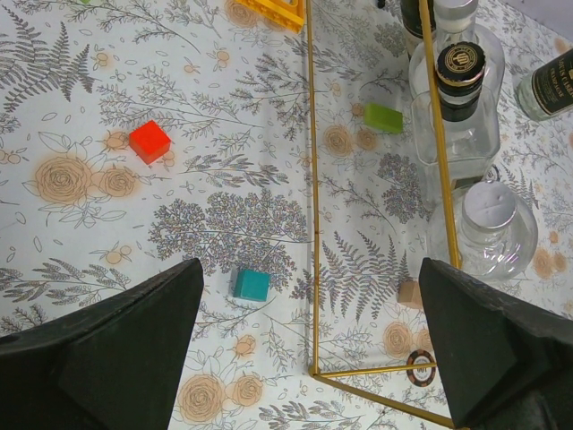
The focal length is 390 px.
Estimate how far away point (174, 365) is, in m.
0.119
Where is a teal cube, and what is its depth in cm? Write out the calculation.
Location: (250, 283)
Edge pixels: (236, 282), (269, 289)
Span in the image = sqrt((269 - 236)^2 + (289 - 282)^2) = 34 px
True span ≈ 3.1 cm
Distance from the camera = focal length * true span / span in the image = 390 * 3.1 / 34 = 35.6 cm
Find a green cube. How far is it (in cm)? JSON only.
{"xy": [384, 117], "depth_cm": 48.6}
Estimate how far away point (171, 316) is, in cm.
11.6
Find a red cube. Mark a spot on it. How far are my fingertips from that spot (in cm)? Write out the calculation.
Where the fingertips would meet: at (311, 267), depth ≈ 14.9 cm
Red cube: at (149, 142), depth ≈ 33.6 cm
Ahead = object depth - fingertip depth = 33.6 - 14.9 = 18.7 cm
Right of the fingertips ≈ -14.5 cm
Down from the fingertips ≈ -8.6 cm
Straight-line distance = sqrt(ahead^2 + right^2 + down^2) = sqrt(18.7^2 + (-14.5)^2 + (-8.6)^2) = 25.2 cm
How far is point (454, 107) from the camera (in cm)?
25.5
